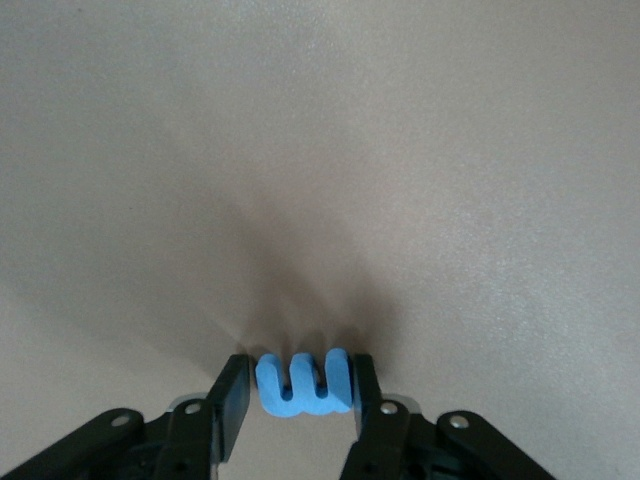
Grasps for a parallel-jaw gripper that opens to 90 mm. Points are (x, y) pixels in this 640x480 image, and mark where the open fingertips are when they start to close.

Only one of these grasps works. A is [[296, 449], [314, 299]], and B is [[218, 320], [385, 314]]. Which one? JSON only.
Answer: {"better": "A", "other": "misses"}

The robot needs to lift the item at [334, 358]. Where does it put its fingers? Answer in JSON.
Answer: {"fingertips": [[228, 376], [380, 382]]}

